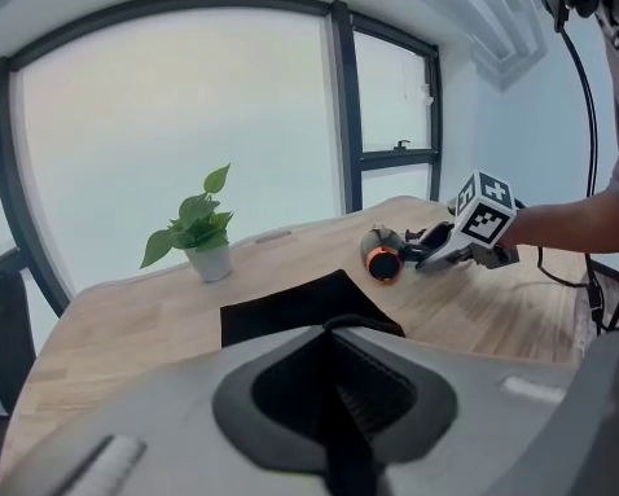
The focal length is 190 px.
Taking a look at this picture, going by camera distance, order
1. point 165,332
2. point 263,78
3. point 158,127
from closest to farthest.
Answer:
point 165,332 < point 158,127 < point 263,78

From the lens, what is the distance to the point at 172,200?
0.757 m

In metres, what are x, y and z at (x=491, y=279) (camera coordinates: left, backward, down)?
(-0.367, -0.305, 0.072)

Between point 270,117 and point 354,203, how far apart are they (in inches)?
24.66

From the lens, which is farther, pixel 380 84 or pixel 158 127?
pixel 380 84

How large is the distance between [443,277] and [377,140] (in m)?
0.990

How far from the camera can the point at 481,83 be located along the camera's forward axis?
75.5cm

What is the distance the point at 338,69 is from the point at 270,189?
2.315 ft

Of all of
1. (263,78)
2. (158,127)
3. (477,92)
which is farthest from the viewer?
(477,92)

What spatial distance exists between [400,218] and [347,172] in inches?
18.99

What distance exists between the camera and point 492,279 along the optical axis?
30.2 cm

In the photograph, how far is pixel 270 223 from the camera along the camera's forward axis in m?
1.001

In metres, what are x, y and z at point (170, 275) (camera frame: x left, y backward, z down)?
(0.381, -0.481, 0.080)

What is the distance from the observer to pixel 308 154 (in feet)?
3.060

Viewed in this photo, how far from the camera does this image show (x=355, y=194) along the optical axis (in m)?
1.034

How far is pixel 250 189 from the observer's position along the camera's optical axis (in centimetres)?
88.9

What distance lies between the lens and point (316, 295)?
1.166 feet

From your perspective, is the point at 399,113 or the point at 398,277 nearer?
the point at 398,277

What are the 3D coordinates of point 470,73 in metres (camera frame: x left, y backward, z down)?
(-1.076, -0.760, -1.168)

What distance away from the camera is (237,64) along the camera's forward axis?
61.6 cm

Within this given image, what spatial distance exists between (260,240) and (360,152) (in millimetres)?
725

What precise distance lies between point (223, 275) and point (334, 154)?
33.95 inches

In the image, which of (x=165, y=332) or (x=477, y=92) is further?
(x=477, y=92)
